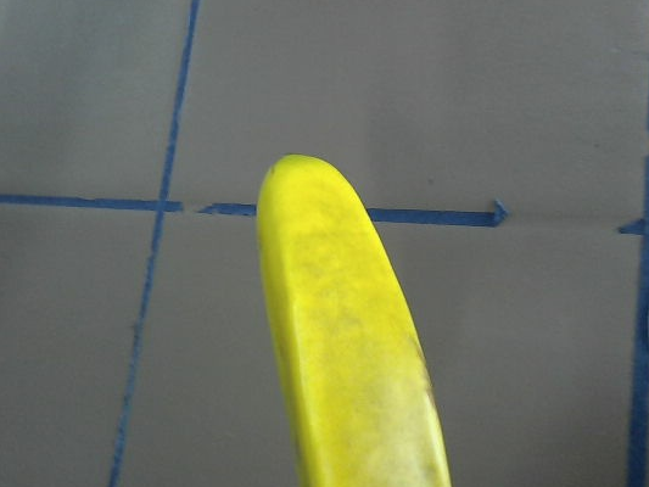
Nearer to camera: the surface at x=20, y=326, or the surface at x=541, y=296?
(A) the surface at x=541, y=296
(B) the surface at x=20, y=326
(A)
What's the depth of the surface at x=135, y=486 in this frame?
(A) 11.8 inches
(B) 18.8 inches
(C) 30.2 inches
(B)
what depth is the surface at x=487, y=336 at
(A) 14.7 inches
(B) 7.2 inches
(A)
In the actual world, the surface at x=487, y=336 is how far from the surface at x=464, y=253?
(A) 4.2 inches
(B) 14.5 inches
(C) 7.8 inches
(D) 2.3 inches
(D)
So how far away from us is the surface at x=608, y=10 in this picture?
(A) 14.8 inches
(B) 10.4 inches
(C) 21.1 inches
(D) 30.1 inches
(A)
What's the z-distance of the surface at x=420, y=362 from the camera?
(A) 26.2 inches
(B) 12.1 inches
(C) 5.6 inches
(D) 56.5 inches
(C)
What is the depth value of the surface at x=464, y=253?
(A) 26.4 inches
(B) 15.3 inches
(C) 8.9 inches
(B)
